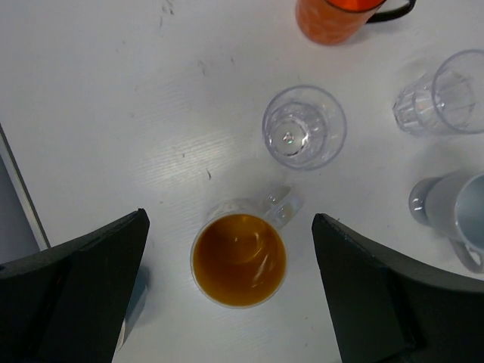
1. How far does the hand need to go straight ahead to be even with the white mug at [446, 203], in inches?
4.0 in
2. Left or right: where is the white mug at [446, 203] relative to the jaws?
right
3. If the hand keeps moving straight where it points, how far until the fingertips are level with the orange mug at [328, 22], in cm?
25.8 cm
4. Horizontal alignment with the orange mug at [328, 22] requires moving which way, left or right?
right
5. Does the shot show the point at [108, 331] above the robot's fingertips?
no
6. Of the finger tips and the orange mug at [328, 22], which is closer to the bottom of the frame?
the finger tips
